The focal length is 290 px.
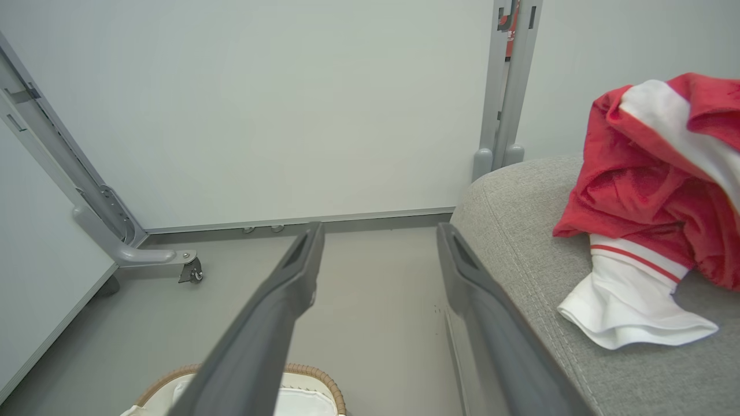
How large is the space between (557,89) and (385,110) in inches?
13.44

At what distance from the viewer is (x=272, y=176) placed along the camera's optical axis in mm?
692

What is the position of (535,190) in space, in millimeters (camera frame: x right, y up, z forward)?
(185, 18, 315)

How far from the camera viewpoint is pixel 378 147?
0.635m

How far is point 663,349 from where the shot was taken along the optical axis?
0.165 m

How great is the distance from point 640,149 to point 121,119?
0.861m

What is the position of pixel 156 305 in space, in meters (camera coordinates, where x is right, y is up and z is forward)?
(-0.522, -0.243, 0.686)

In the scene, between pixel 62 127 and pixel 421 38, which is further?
pixel 62 127

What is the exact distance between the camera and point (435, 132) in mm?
611

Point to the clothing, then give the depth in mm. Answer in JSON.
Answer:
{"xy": [647, 190], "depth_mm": 181}

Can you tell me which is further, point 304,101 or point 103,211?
point 103,211

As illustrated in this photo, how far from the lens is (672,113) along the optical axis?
0.477 ft

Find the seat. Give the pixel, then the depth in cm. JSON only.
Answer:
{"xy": [520, 231], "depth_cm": 28.4}

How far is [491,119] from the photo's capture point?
1.949 ft

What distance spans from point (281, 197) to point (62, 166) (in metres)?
0.496

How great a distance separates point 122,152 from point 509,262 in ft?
2.772

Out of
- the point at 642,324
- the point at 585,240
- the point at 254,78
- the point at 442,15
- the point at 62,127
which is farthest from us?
the point at 62,127

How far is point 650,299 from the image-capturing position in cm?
18.1

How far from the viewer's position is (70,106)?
23.37 inches
